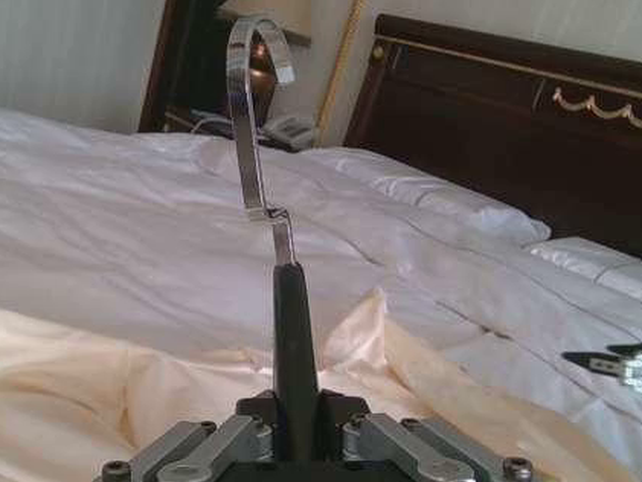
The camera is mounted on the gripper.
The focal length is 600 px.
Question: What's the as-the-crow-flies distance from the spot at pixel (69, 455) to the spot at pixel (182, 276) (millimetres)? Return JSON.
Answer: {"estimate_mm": 437}

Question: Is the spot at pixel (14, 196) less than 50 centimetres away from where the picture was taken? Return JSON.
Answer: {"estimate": false}

